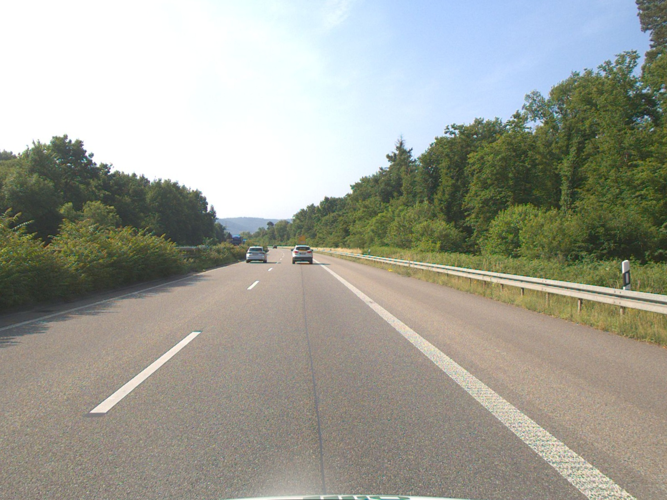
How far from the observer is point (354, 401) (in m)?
6.72

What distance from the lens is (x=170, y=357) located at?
9230mm

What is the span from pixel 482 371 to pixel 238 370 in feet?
9.99

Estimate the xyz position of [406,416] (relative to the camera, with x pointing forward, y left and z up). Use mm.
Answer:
(6207, -666, -1457)

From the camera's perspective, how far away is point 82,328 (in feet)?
40.3

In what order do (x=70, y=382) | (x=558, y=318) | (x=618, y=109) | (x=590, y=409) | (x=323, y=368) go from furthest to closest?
(x=618, y=109) → (x=558, y=318) → (x=323, y=368) → (x=70, y=382) → (x=590, y=409)

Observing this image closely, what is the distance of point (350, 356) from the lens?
9502 millimetres

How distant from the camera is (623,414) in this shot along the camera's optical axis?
637 centimetres

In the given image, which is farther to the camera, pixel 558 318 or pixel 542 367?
pixel 558 318

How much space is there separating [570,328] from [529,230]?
31444 mm

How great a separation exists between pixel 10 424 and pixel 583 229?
1539 inches

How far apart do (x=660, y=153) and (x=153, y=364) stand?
162ft

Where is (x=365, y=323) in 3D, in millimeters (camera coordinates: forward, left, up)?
(13636, -655, -1419)

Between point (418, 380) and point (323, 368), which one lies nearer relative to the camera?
point (418, 380)

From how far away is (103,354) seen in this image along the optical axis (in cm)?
947

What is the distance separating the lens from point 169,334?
11.6 metres

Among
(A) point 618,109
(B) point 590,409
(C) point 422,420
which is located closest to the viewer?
(C) point 422,420

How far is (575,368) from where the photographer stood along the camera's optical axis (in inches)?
345

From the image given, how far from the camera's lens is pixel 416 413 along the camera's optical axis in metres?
6.36

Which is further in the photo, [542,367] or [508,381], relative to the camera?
[542,367]

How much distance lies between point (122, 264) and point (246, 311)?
933 cm

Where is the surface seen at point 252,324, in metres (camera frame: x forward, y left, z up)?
(13.32, 1.60, -1.41)

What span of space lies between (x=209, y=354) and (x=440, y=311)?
7.96 meters
